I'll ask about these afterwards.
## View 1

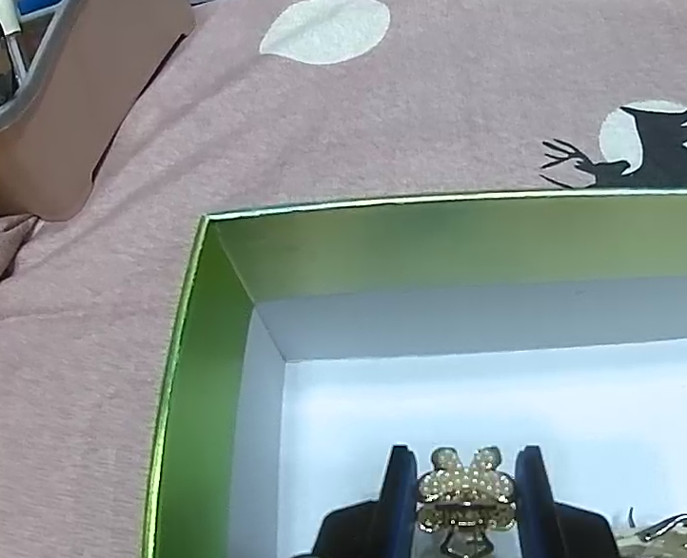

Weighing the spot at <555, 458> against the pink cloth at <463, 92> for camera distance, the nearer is the spot at <555, 458>.
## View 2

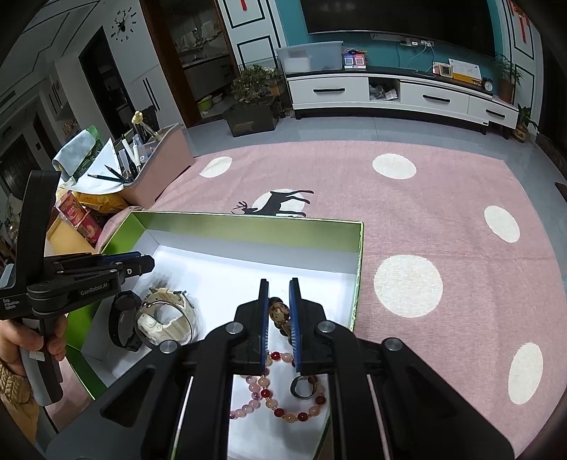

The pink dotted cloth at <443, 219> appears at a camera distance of 21 centimetres.
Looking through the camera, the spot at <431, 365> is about 12 centimetres away.
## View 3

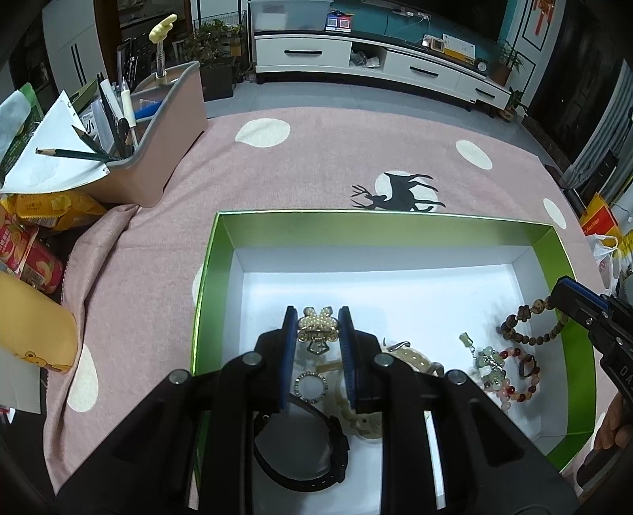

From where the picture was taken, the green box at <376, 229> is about 14 centimetres away.
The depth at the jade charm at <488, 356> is 14 centimetres.
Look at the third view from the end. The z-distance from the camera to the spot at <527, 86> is 25 centimetres.
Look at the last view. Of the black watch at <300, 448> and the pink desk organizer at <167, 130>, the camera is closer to the black watch.
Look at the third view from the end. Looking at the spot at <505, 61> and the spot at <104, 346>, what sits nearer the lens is the spot at <104, 346>.
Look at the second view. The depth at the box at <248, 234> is 19 centimetres.
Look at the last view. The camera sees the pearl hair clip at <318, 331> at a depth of 12 centimetres.
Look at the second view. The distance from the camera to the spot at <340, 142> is 36 centimetres.
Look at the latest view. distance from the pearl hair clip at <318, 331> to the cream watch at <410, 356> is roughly 6 centimetres
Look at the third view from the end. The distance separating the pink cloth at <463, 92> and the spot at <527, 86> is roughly 3 centimetres.
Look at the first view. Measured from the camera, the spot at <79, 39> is 23 centimetres away.
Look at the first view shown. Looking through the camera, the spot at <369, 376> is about 18 centimetres away.
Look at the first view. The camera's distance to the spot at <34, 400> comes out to 20 centimetres.
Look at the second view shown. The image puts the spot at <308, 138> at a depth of 136 centimetres.
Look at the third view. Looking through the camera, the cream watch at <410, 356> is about 13 centimetres away.
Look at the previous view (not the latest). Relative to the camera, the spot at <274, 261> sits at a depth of 22 centimetres.
